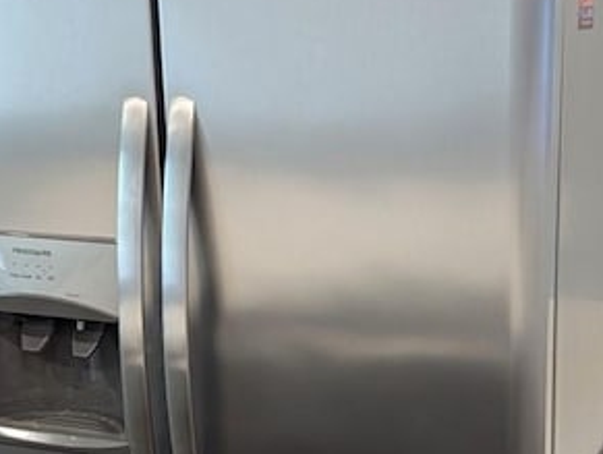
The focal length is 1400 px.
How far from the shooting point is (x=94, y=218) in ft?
5.79

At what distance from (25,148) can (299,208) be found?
0.38m

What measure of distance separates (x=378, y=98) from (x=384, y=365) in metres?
0.31

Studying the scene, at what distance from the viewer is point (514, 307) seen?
1.57 metres

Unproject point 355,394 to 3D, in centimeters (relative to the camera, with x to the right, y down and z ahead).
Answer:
(6, 20, 167)

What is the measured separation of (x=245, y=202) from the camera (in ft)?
5.49

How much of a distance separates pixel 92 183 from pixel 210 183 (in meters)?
0.17

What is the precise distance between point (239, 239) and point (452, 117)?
1.01 feet

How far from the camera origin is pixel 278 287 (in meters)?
1.68

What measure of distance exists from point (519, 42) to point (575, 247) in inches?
11.7

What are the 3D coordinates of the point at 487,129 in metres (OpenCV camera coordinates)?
(0.20, -0.11, 1.54)

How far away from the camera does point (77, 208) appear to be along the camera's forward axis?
5.82 ft

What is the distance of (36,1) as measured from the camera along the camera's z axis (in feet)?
5.71

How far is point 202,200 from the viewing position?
169cm

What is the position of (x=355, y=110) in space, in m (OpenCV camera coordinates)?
(0.06, -0.13, 1.59)

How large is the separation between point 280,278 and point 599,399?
507mm

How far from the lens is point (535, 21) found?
1501 millimetres

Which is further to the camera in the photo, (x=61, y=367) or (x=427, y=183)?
(x=61, y=367)

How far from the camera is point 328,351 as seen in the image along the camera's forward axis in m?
1.67

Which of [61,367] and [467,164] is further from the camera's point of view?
[61,367]
